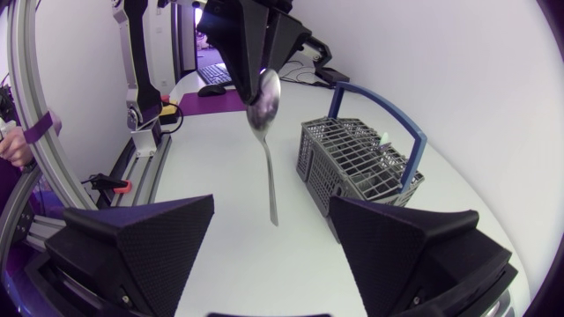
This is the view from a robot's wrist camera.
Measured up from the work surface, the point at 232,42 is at 0.29 m.
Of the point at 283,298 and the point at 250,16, the point at 250,16 is higher.
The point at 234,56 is 0.28 m above the work surface.
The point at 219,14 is 0.31 m above the work surface.
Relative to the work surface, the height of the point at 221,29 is 0.30 m.
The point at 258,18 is 0.31 m above the work surface.
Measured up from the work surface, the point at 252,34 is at 0.29 m.
